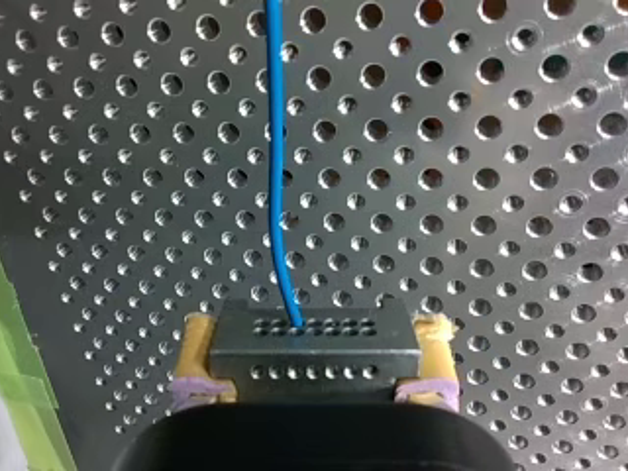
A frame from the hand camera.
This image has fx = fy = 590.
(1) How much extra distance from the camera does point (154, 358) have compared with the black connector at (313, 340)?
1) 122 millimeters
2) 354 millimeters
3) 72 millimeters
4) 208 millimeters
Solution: 4
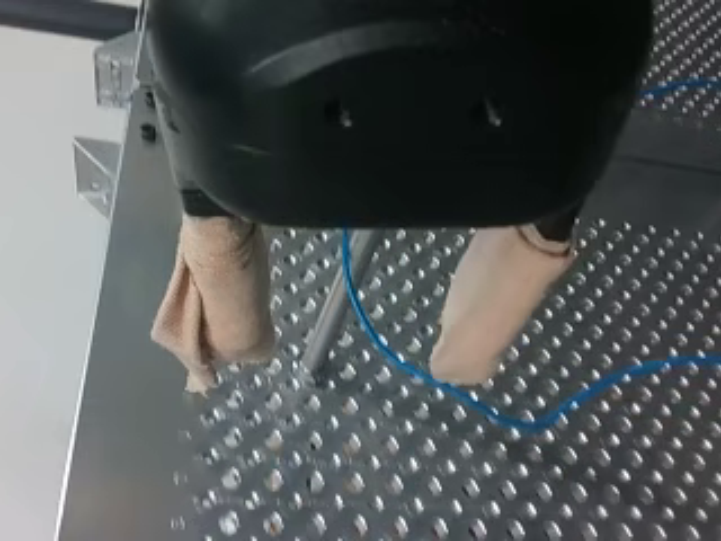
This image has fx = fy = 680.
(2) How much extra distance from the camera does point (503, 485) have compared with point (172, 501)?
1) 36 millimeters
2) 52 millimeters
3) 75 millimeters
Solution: 2
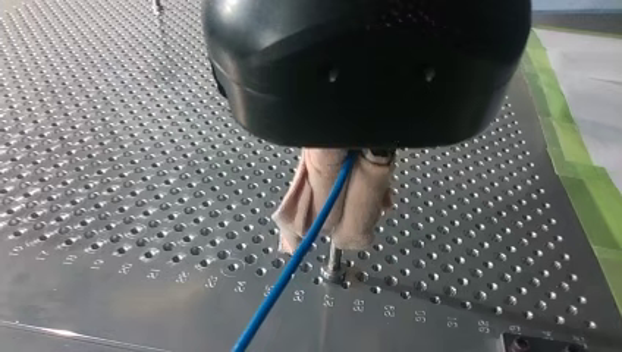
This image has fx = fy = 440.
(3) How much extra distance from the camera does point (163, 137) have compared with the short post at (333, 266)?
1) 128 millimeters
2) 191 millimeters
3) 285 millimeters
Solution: 1
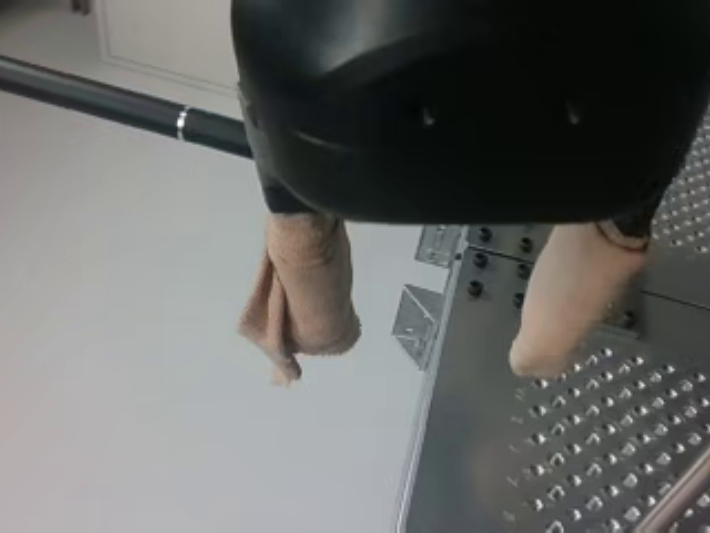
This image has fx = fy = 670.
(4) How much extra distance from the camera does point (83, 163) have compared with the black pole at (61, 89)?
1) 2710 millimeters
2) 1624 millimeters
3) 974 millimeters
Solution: 3
